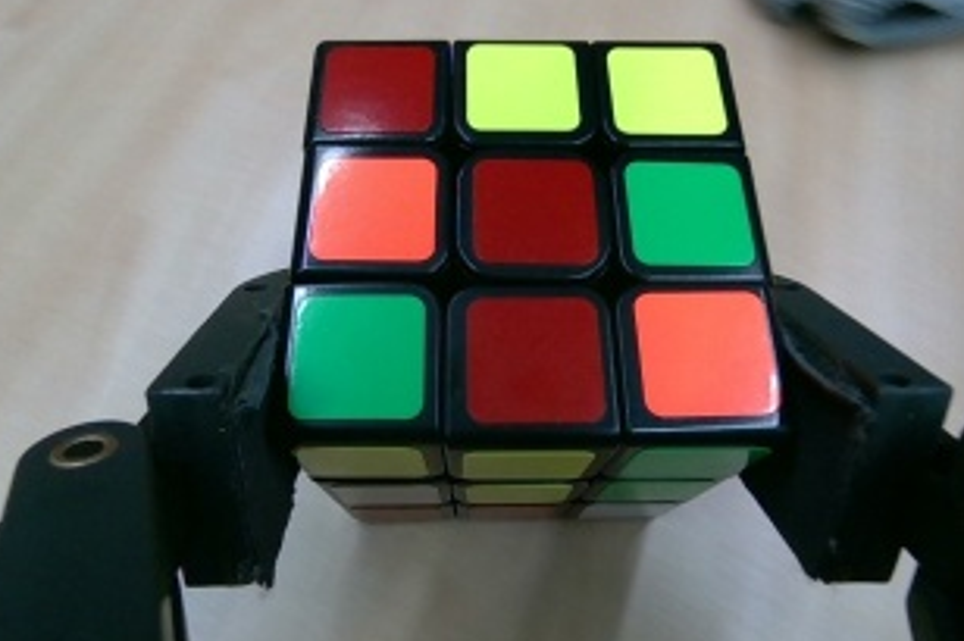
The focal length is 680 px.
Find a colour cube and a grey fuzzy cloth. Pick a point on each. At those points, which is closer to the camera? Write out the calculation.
Colour cube: pixel (533, 370), depth ≈ 7.3 cm
Grey fuzzy cloth: pixel (887, 1), depth ≈ 16.8 cm
Depths: 7.3 < 16.8
Closer: colour cube
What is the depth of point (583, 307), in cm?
7.6
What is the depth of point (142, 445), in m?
0.068
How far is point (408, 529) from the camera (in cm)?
12.4
